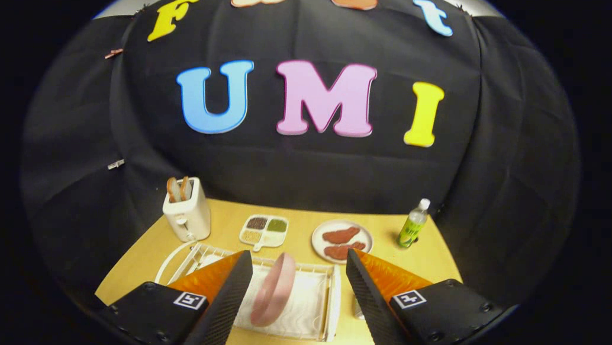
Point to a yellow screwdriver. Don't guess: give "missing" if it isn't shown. missing
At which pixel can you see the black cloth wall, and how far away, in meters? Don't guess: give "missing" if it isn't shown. column 304, row 178, 0.751 metres
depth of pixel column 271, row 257 0.503 metres or so.
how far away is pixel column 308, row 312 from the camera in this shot I'd estimate 0.322 metres.
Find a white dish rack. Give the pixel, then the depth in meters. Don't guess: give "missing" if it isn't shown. column 328, row 303, 0.347 metres
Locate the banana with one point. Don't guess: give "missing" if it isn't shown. missing
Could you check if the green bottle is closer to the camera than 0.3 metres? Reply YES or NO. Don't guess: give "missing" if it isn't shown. NO
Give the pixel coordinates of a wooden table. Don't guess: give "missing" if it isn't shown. column 440, row 261
